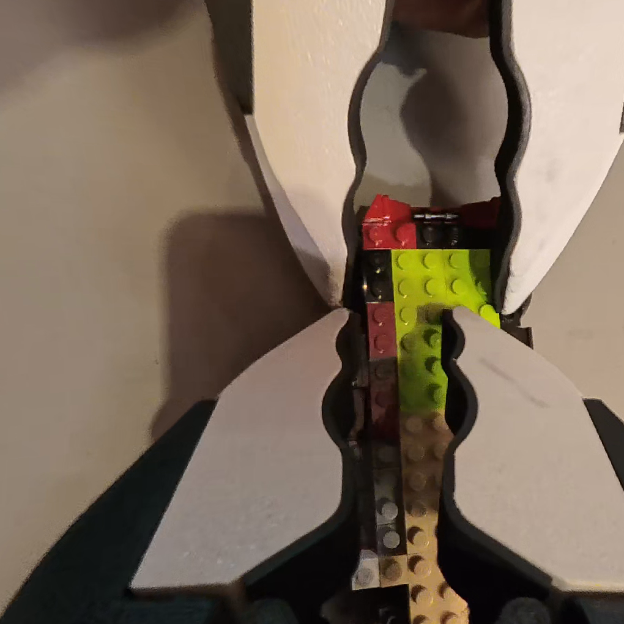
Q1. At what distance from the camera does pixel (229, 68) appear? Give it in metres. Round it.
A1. Close to 0.11 metres.

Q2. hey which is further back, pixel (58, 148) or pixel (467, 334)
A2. That would be pixel (58, 148).

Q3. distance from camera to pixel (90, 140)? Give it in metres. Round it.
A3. About 0.18 metres.

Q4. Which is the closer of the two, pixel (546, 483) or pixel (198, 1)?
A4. Pixel (546, 483) is closer.

